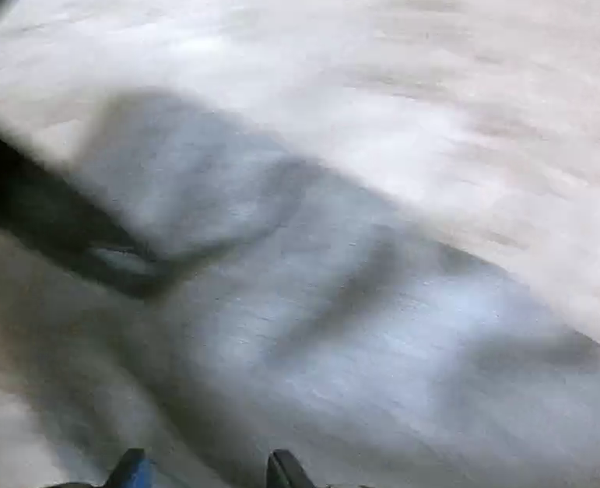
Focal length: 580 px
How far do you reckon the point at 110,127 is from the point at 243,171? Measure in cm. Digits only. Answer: 8.4
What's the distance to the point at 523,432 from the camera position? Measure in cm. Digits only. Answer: 18.8
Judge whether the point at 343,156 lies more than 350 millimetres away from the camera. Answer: No
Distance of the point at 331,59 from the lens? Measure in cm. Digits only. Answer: 33.2
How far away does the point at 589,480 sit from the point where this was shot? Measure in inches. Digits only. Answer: 6.9
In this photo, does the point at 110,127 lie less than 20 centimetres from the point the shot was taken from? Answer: No
